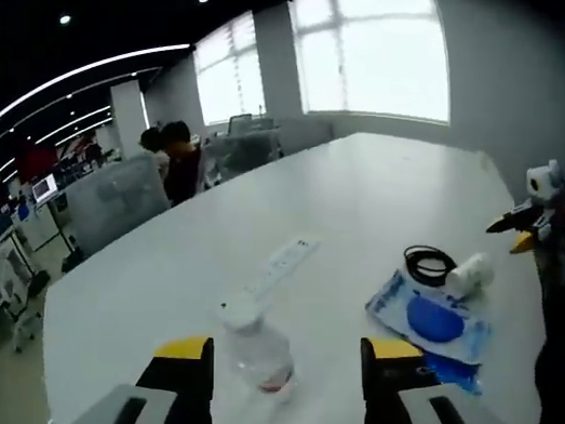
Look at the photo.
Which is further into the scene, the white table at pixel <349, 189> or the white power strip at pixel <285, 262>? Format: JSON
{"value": "white table"}
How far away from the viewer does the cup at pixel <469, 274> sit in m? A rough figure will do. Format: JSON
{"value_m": 0.28}
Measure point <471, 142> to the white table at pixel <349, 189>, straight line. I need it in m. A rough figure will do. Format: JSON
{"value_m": 1.82}
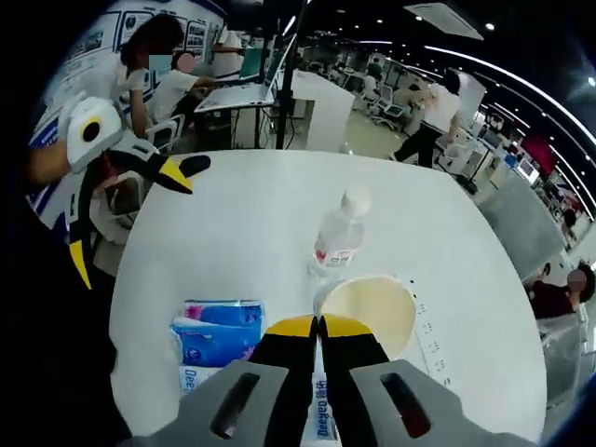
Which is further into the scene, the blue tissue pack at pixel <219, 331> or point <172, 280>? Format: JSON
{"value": "point <172, 280>"}
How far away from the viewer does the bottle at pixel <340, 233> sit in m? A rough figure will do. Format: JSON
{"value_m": 0.24}
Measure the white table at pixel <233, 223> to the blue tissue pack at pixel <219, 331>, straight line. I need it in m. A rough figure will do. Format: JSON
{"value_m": 0.23}
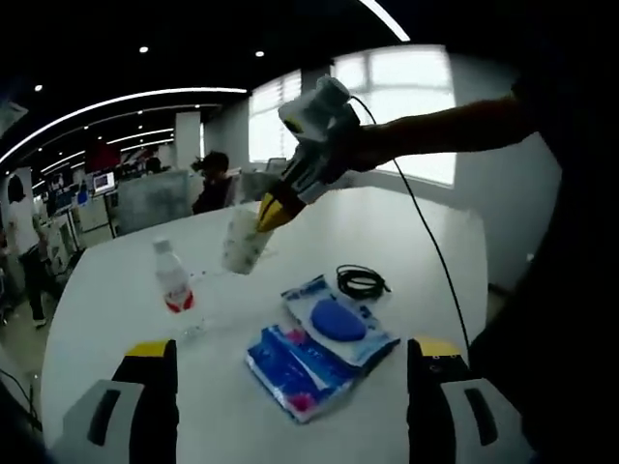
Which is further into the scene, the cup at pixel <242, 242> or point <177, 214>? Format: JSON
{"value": "point <177, 214>"}
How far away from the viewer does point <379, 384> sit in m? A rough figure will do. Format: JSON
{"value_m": 0.23}
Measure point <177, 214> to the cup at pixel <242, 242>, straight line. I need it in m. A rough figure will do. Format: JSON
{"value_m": 0.97}
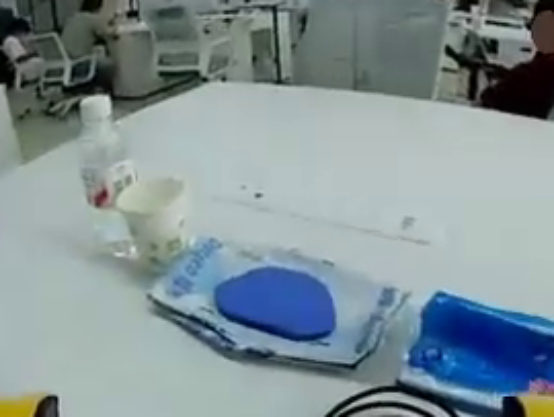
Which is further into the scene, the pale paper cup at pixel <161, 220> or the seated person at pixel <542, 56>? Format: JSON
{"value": "seated person"}
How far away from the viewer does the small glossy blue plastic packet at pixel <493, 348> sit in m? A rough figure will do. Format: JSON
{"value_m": 0.29}
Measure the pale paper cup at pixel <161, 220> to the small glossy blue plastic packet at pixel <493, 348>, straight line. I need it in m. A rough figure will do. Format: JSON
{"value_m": 0.32}
